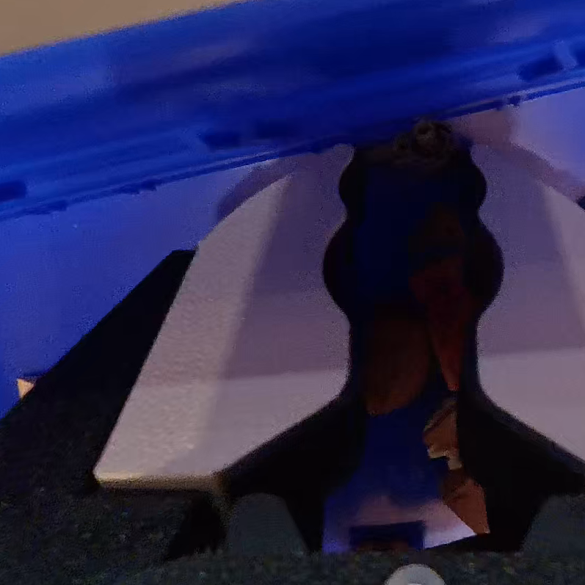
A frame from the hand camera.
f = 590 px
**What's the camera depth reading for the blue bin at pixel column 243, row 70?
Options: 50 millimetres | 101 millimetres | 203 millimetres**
50 millimetres

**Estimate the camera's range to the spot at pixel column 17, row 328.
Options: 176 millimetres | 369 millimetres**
176 millimetres

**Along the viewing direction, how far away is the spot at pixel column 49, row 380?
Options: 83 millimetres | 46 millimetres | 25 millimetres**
83 millimetres

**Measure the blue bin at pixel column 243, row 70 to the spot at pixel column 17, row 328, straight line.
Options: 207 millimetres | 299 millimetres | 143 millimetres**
143 millimetres

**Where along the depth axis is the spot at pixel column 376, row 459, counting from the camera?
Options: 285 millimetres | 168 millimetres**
168 millimetres

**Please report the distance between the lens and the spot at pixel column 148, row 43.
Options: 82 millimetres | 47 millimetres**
47 millimetres

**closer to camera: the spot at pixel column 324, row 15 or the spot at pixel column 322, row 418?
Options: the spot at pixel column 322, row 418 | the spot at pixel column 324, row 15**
the spot at pixel column 324, row 15

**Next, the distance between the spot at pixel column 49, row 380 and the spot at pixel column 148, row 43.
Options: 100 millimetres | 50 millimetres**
50 millimetres

